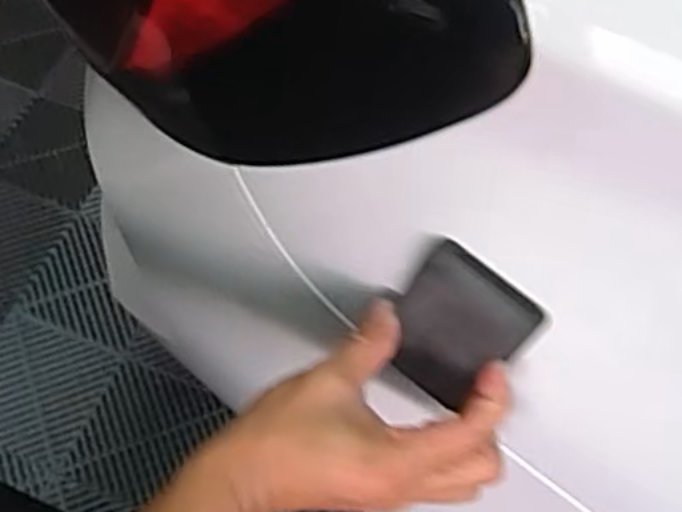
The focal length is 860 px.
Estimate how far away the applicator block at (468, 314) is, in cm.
41.3
